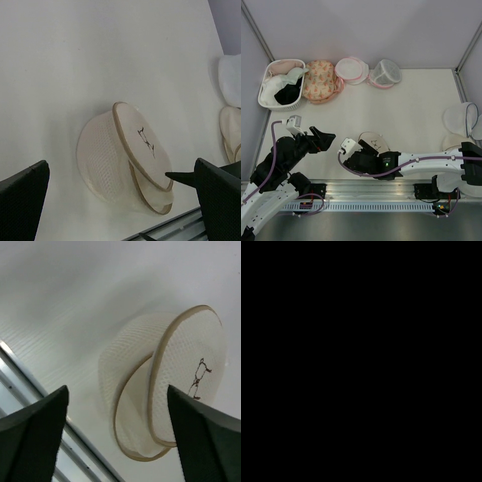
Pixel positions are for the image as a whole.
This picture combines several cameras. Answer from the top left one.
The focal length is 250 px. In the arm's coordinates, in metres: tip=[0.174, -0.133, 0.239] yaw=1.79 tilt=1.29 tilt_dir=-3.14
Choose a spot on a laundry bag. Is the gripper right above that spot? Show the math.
Laundry bag: pixel (113, 161)
Spot straight below the gripper: (16, 195)
Gap right in the picture: about 0.113 m
Gap up in the picture: about 0.050 m
Picture right, in the arm's axes = (cos(yaw), sin(yaw)) = (cos(1.79), sin(1.79)) = (-0.217, 0.976)
Picture up, in the arm's axes = (-sin(yaw), cos(yaw)) = (-0.976, -0.217)
Move = gap right * picture right + gap up * picture up = 0.113 * (-0.217, 0.976) + 0.050 * (-0.976, -0.217) = (-0.073, 0.099) m
New position = tip + move = (0.174, -0.133) + (-0.073, 0.099) = (0.101, -0.034) m
Distance to move = sqrt((-0.073)^2 + 0.099^2) = 0.123 m
Lined up (within 0.02 m)? 0.123 >= 0.02, so no
